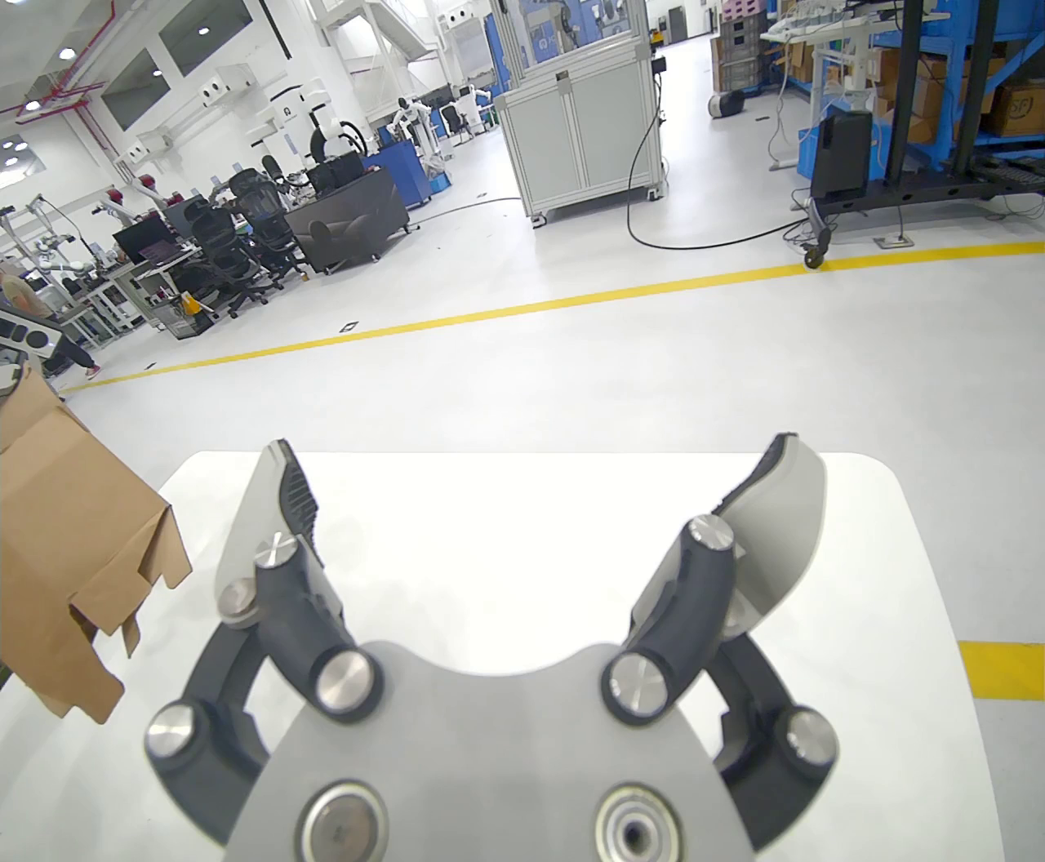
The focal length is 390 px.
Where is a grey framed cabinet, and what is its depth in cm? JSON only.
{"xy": [571, 139], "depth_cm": 217.7}
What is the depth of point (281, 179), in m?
3.34
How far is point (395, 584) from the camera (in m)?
0.39
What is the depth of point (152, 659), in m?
0.41
